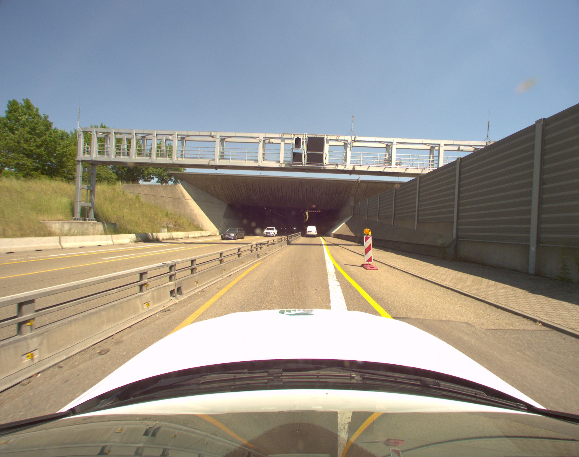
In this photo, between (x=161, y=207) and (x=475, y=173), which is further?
(x=161, y=207)

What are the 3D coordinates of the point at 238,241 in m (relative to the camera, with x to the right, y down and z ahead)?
(-6.36, 1.63, 24.92)

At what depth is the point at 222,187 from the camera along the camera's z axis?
3753 centimetres

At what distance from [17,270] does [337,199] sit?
3581 centimetres

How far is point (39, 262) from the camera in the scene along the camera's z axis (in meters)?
9.31

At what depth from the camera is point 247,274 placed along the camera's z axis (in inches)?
287

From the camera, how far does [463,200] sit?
11.2m

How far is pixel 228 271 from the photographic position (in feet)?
23.4

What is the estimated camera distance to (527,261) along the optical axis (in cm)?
772

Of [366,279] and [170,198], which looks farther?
[170,198]

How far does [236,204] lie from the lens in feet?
135

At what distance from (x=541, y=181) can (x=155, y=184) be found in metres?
40.5

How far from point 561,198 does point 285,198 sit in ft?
110

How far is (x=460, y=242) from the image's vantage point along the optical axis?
11.2 metres

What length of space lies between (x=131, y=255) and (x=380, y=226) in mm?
20220

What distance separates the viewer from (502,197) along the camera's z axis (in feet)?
29.4

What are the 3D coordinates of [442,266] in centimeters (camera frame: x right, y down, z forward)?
(636, 165, 922)

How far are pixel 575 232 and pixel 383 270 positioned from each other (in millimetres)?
5484

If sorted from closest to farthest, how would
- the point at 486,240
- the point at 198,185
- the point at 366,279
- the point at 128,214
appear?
1. the point at 366,279
2. the point at 486,240
3. the point at 128,214
4. the point at 198,185

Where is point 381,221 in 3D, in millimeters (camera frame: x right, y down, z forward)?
(9125, -641, 22512)

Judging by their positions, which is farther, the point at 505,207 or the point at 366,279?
the point at 505,207

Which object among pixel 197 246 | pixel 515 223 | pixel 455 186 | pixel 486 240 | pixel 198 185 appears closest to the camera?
pixel 515 223

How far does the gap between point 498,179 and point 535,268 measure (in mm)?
3859
